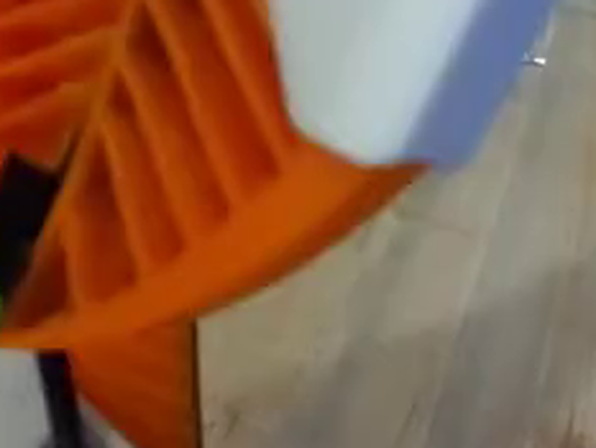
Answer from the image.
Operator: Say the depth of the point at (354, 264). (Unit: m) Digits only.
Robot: 0.458
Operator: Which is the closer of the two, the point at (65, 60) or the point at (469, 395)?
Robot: point at (65, 60)
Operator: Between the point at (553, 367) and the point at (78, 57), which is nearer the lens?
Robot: point at (78, 57)
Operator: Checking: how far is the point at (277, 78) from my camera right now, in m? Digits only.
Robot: 0.124
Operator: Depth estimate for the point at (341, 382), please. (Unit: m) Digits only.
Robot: 0.393
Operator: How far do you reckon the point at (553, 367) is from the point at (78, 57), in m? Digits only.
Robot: 0.328
